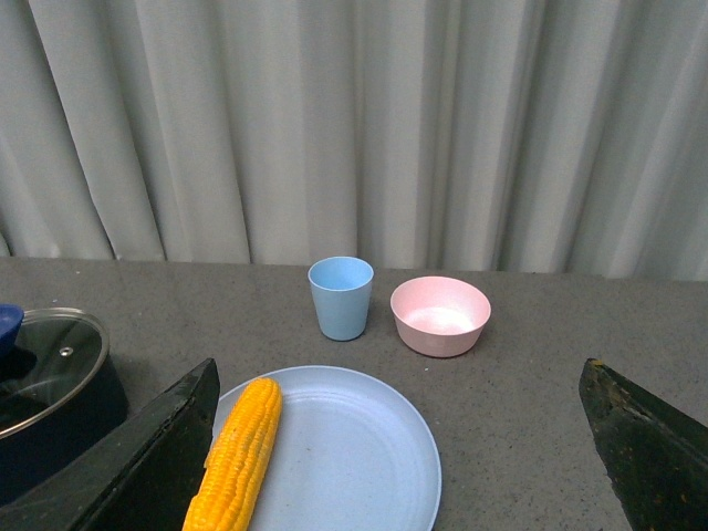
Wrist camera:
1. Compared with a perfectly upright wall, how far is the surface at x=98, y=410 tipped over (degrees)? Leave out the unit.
4
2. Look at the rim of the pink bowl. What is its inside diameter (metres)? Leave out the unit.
0.109
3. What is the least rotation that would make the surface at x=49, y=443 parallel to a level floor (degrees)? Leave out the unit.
83
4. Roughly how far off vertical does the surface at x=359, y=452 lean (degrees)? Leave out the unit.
88
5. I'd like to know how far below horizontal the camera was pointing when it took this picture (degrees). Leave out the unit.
30
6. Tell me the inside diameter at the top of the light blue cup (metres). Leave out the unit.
0.073
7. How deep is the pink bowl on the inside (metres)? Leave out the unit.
0.042
